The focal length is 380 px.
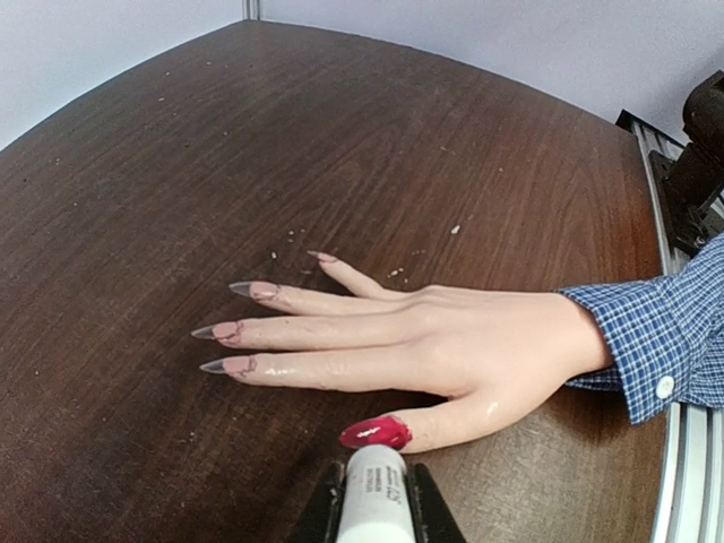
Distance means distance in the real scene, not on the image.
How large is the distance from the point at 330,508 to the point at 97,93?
1.834 feet

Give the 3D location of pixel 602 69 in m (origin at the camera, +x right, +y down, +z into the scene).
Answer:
(0.346, -0.320, 0.440)

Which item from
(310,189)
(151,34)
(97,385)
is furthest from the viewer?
(151,34)

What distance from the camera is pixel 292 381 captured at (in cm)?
14.7

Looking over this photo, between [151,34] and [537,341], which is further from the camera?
[151,34]

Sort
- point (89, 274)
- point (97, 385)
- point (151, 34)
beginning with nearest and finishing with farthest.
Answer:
point (97, 385)
point (89, 274)
point (151, 34)

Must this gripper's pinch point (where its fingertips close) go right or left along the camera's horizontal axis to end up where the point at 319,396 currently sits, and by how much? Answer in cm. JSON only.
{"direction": "left", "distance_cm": 2.7}

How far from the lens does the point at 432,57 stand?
488 millimetres

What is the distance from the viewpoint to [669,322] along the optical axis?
16.4 centimetres

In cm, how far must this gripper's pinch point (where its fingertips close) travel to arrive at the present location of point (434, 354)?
7.4

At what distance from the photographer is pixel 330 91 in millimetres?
381

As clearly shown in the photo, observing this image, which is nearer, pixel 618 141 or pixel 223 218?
pixel 223 218

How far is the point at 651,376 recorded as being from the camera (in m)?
0.15

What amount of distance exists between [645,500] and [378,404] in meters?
0.17

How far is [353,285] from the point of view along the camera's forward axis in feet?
0.68

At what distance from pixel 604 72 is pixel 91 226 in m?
0.66

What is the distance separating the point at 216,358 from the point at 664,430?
27.1cm

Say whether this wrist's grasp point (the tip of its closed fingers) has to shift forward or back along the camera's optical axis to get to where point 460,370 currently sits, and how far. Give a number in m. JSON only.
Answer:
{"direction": "forward", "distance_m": 0.065}

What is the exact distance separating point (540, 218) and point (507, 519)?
0.728 feet

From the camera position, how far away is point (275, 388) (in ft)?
0.59

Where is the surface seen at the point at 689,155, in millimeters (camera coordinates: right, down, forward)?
(326, -131, 284)

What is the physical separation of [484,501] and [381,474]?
0.11 meters

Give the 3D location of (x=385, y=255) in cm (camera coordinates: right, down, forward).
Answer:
(0.8, -1.8, 24.2)

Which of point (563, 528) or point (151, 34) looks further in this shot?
point (151, 34)

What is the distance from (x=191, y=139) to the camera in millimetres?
307

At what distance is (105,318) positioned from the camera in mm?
191

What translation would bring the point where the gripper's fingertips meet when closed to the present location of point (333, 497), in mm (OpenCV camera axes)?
(-10, -5, -18)
